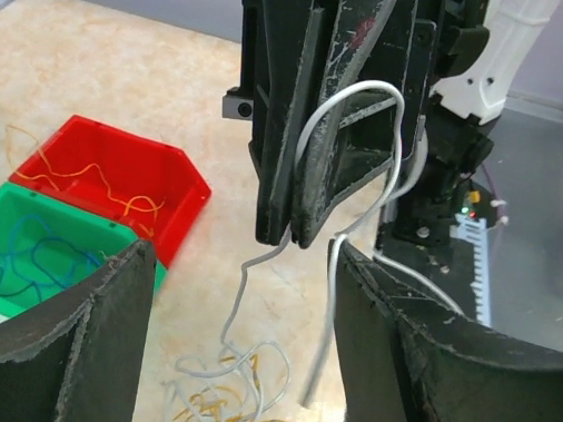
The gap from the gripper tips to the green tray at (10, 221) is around 0.401 meters.
